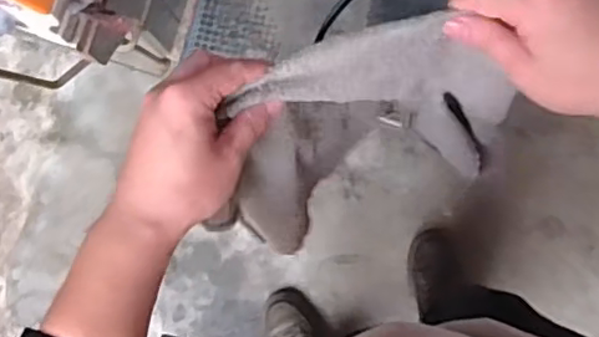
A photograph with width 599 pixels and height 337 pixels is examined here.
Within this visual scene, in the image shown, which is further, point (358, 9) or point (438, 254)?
point (438, 254)

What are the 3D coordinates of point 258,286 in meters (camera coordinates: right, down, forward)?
(-0.086, 0.247, 1.502)

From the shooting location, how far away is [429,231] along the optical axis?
1.478m

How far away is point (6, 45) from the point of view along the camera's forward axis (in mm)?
1608

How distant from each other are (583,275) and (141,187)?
50.01 inches

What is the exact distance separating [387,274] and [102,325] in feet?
3.702

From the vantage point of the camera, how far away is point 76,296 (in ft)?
1.350

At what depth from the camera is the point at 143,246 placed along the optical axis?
0.420 meters

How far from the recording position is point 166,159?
43.2 cm

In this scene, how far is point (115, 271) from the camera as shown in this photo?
1.357 ft

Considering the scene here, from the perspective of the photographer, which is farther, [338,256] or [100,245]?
[338,256]

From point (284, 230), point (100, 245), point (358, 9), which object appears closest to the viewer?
point (100, 245)

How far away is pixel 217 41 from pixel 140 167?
891 millimetres

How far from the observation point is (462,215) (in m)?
1.491

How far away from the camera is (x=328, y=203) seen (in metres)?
1.484

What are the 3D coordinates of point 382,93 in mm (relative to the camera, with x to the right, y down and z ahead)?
(57, -52, 513)

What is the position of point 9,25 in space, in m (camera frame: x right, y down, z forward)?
(-0.366, -0.181, 0.891)

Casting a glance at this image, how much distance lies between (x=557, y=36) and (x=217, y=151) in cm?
20.9

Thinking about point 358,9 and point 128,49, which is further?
point 358,9

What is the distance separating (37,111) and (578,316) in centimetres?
121.0

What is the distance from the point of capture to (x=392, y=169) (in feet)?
4.856

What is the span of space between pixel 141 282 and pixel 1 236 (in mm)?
1279

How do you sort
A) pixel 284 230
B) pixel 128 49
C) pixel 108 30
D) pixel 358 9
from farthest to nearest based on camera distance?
1. pixel 358 9
2. pixel 128 49
3. pixel 108 30
4. pixel 284 230
